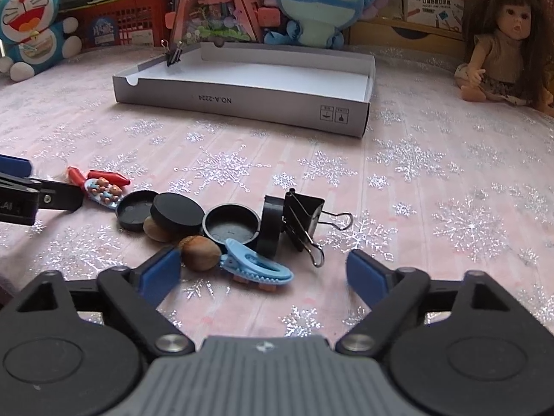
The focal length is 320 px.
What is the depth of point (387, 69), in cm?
50.1
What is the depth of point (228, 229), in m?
0.182
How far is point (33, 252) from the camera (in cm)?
16.2
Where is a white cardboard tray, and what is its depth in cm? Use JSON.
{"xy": [244, 104], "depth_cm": 30.7}
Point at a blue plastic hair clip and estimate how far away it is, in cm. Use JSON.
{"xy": [256, 266], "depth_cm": 15.3}
